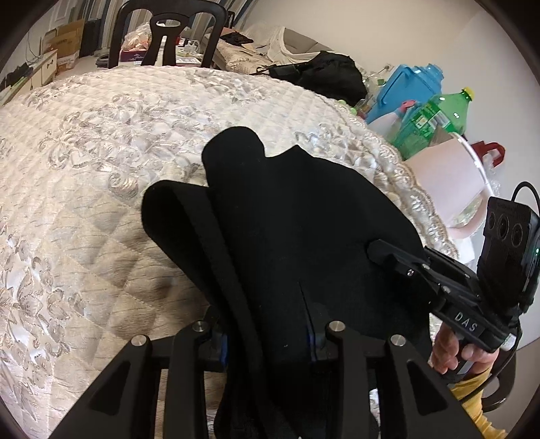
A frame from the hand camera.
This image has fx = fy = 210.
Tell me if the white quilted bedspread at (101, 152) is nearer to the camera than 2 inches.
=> no
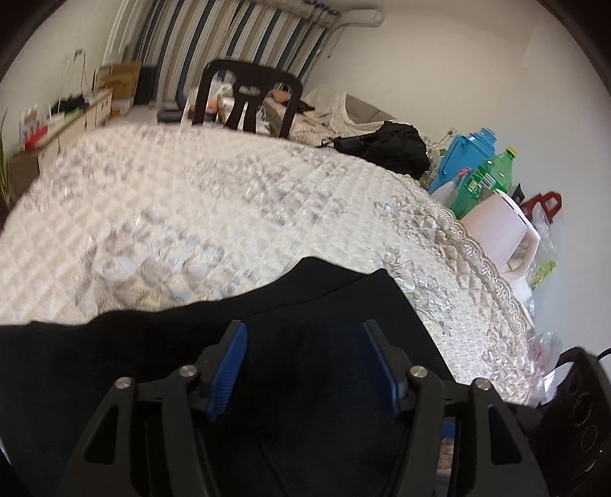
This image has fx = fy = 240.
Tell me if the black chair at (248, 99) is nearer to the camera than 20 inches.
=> no
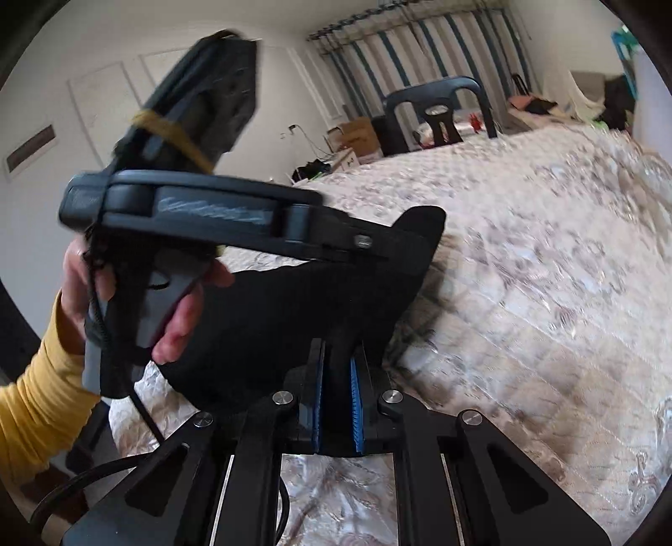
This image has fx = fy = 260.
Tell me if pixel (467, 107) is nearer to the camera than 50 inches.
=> no
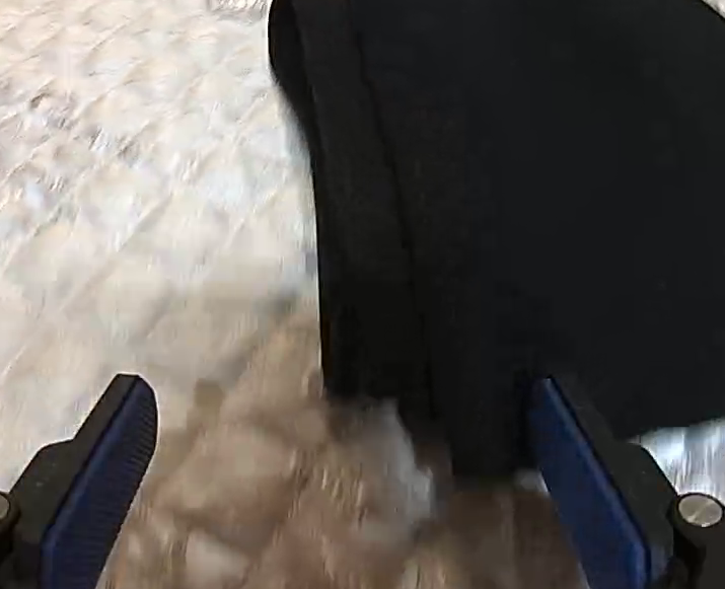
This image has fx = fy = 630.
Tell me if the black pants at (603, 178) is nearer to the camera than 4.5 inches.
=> no
